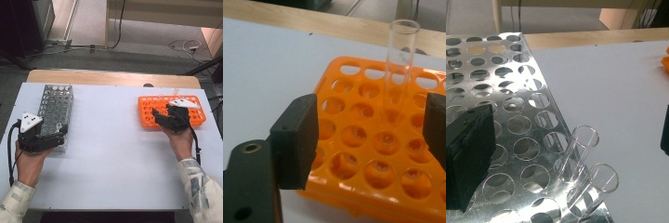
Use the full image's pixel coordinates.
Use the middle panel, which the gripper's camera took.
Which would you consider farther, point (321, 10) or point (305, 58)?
point (321, 10)

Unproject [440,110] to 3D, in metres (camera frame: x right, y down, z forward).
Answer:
(0.046, 0.000, 0.085)

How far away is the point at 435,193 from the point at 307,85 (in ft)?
0.582

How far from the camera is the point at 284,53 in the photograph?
0.288m

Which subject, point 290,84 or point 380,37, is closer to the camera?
point 290,84

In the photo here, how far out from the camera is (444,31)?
1.452 meters

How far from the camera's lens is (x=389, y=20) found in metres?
1.637

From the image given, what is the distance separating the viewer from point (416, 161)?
0.126m

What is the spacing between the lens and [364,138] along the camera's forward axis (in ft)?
0.462

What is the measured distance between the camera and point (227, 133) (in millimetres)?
215

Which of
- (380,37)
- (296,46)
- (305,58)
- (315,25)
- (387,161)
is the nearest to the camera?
(387,161)

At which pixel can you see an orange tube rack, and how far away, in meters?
(355, 140), 0.141 meters

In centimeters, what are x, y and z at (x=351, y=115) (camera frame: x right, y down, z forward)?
(1.3, 0.3, 15.4)

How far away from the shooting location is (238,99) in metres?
0.243

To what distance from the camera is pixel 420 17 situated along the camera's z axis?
159.3 cm

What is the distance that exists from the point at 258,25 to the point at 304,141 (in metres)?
0.321

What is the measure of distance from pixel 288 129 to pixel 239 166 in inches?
0.72

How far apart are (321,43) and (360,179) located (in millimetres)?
224
